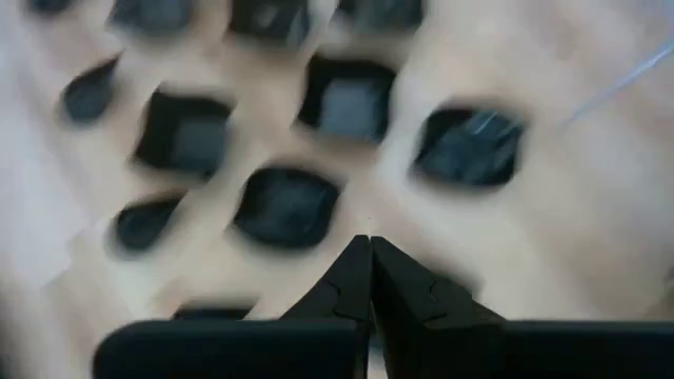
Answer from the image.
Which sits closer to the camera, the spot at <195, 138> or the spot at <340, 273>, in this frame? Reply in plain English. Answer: the spot at <340, 273>
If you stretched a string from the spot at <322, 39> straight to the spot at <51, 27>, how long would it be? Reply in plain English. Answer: Estimated: 32.3 cm.
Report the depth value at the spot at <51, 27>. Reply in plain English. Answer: 39.8 cm.
